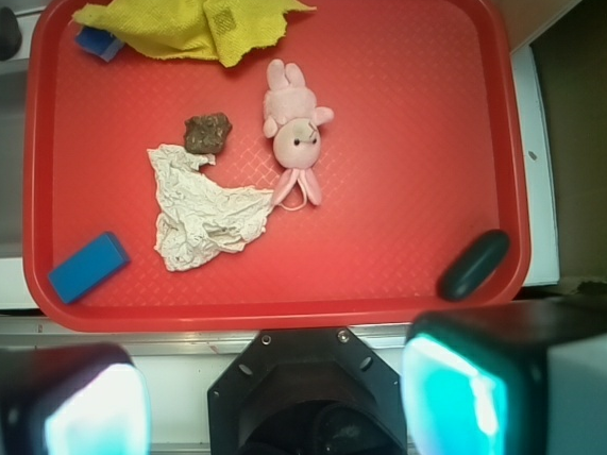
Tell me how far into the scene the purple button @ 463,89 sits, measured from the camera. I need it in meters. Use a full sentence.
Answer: I don't see a purple button.
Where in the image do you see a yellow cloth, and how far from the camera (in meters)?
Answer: 195,16, 0.274 metres
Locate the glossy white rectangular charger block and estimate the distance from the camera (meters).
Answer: There isn't a glossy white rectangular charger block in this view.
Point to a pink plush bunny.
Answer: 296,129
